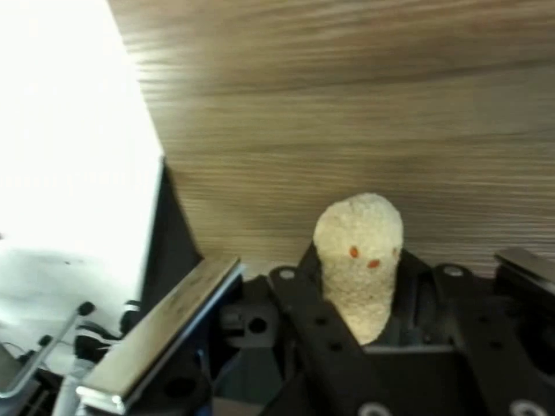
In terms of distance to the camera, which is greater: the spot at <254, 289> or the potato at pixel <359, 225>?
the potato at pixel <359, 225>
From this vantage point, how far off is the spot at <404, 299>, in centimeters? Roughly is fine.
12 centimeters
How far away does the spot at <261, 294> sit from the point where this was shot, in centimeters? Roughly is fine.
12 centimeters
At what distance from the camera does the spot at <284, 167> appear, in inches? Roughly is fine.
10 inches
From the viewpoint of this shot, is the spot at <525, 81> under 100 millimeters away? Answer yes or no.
no
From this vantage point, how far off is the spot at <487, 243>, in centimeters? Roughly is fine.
24 centimeters
